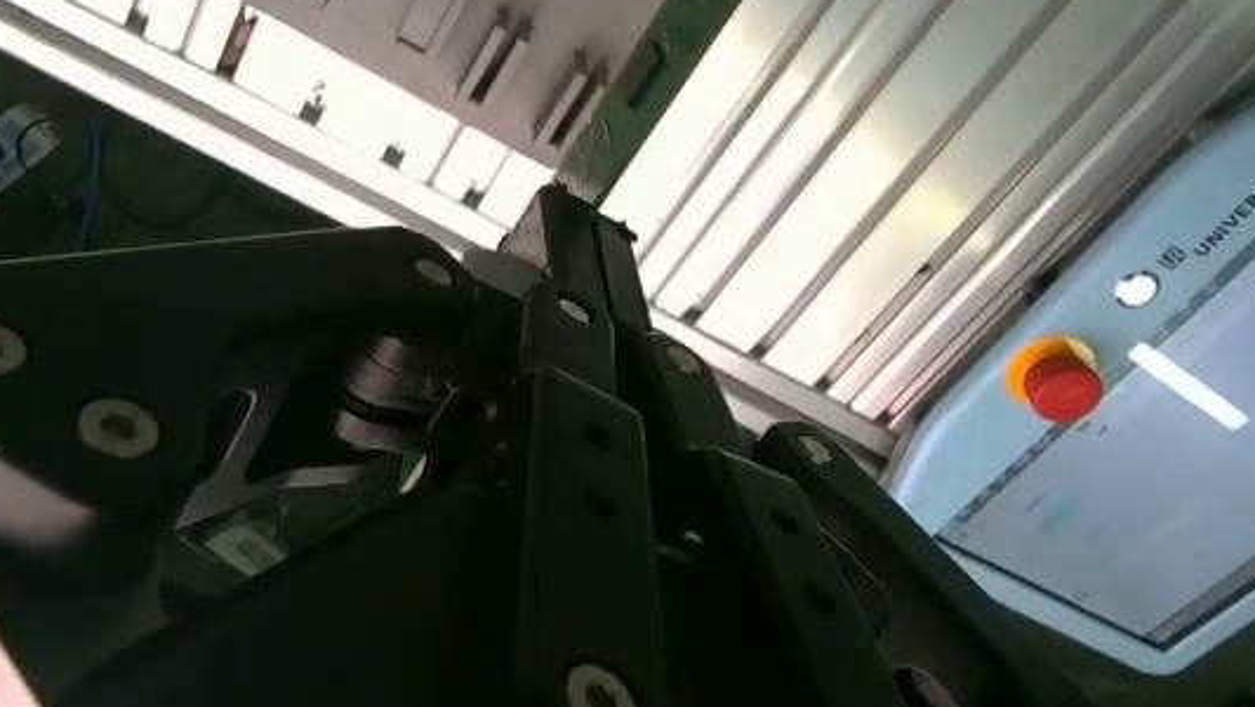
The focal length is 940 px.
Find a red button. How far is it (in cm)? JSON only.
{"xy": [1063, 390], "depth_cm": 39.7}
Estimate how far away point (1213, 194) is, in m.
0.368
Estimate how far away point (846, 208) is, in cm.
41.5
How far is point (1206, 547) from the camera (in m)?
0.472
